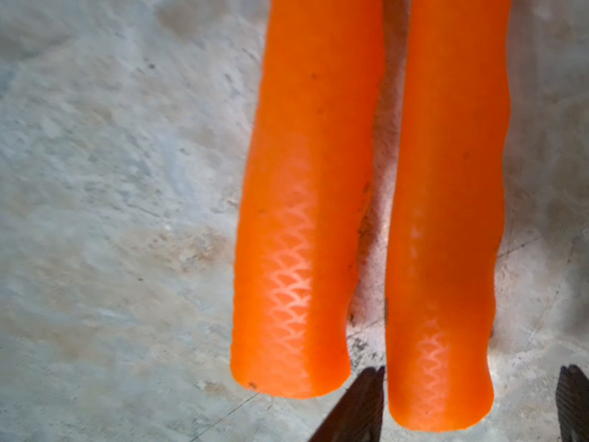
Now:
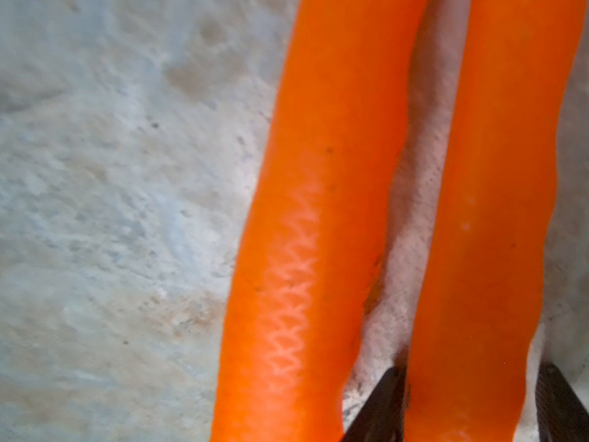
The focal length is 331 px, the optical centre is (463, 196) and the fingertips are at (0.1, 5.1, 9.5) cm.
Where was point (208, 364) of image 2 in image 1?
[215, 299]
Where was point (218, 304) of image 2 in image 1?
[219, 239]
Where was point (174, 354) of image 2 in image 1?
[184, 290]
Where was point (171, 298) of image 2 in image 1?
[177, 235]
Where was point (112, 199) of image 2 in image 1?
[119, 140]
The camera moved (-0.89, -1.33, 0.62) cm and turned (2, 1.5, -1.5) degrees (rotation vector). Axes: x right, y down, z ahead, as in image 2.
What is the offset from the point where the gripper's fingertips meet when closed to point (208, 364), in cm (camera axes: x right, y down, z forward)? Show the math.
In image 1: (215, 299)
Lens distortion: small
Corrected for the turn = (215, 299) rotated by (-2, -1.5, 1.5) degrees = (195, 307)
Disparity in y = 307 - 364 = -57 px
Pixels from centre = 307 - 196 = 111 px
Depth = (focal length * move down - pixels from centre * move ahead) / disparity = (331 * (-1.33) - 111 * 0.62) / (-57) = (-440.23 - 68.82) / (-57) = -509.05 / (-57) = 8.9 cm
Right of the camera ≈ -6.9 cm
Down from the camera ≈ 4.3 cm
Offset = (right, down, depth) - fingertips = (-6.9, 4.3, 8.9) - (0.1, 5.1, 9.5) = (-7.0, -0.8, -0.6) cm
Is that point where the fingertips would close? no
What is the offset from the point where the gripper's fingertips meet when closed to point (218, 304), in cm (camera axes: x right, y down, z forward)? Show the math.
In image 1: (219, 239)
Lens distortion: small
Corrected for the turn = (219, 239) rotated by (-2, -1.5, 1.5) degrees = (203, 245)
Disparity in y = 245 - 304 = -59 px
Pixels from centre = 245 - 196 = 49 px
Depth = (focal length * move down - pixels from centre * move ahead) / disparity = (331 * (-1.33) - 49 * 0.62) / (-59) = (-440.23 - 30.38) / (-59) = -470.61 / (-59) = 8.0 cm
Right of the camera ≈ -5.9 cm
Down from the camera ≈ 2.4 cm
Offset = (right, down, depth) - fingertips = (-5.9, 2.4, 8.0) - (0.1, 5.1, 9.5) = (-6.0, -2.7, -1.5) cm
Is that point where the fingertips would close? no
